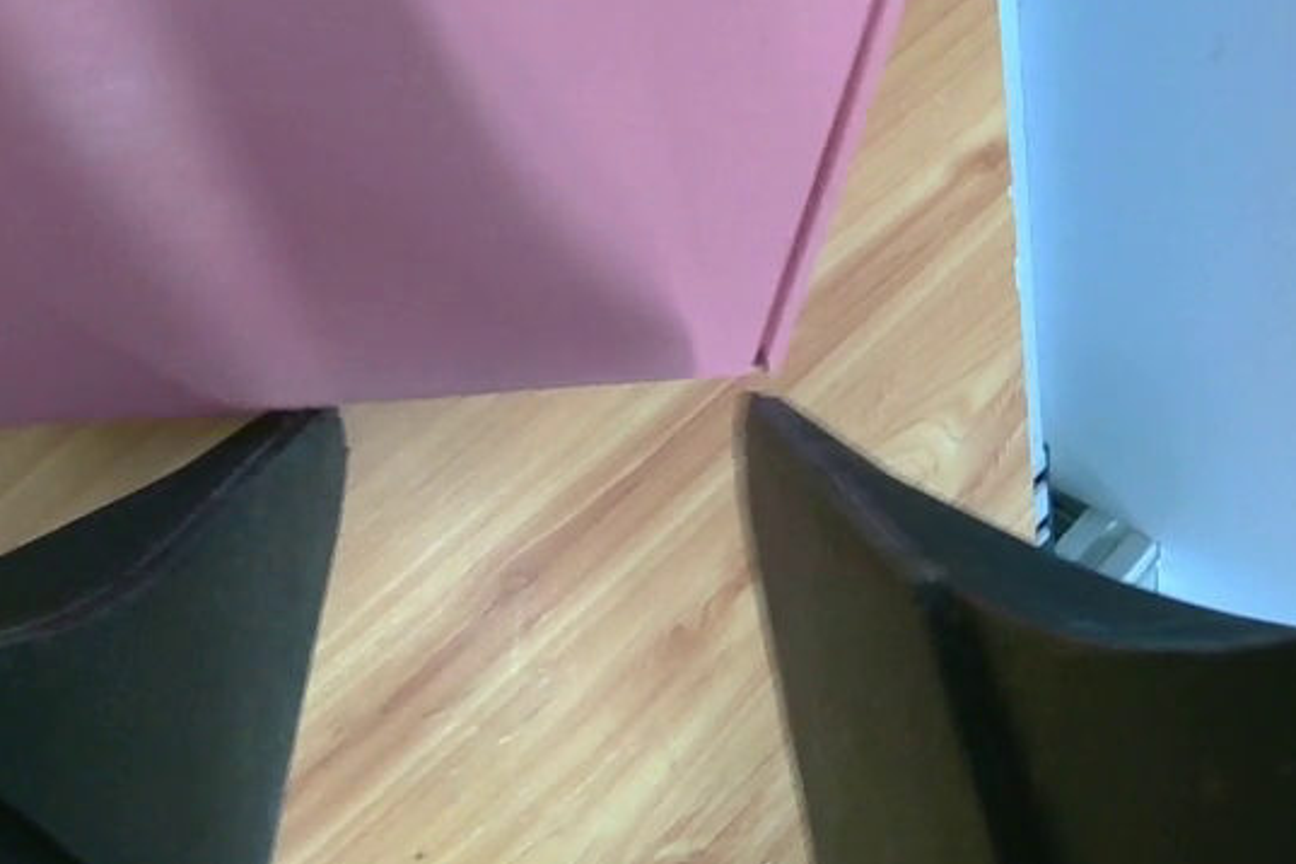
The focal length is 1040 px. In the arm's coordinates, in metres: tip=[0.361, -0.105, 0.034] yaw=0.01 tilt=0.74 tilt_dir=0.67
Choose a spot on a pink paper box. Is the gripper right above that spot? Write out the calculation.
Pink paper box: at (375, 18)
Going straight down, the gripper lands at: (483, 403)
Error right in the picture: about -0.011 m
Error up in the picture: about 0.057 m
Picture right, in the arm's axes = (cos(yaw), sin(yaw)) = (cos(0.01), sin(0.01)) = (1.000, 0.010)
Picture up, in the arm's axes = (-sin(yaw), cos(yaw)) = (-0.010, 1.000)
Move = error right * picture right + error up * picture up = -0.011 * (1.000, 0.010) + 0.057 * (-0.010, 1.000) = (-0.012, 0.057) m
Goal = tip + move = (0.361, -0.105) + (-0.012, 0.057) = (0.349, -0.048) m
Distance to move = sqrt((-0.012)^2 + 0.057^2) = 0.058 m
Lined up (within 0.02 m)? 0.058 >= 0.02, so no
